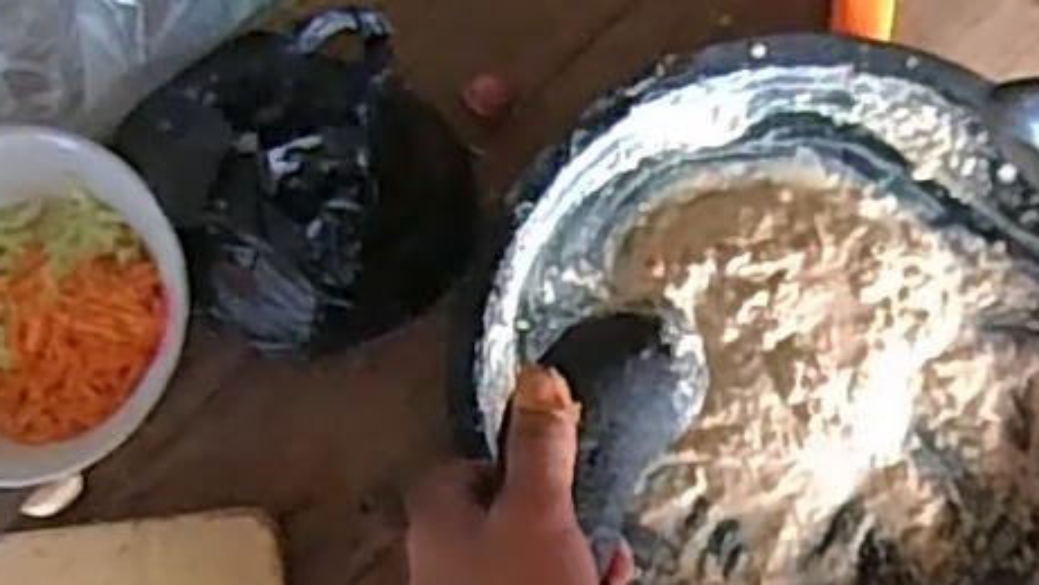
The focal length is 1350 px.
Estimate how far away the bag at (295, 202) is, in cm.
59.1
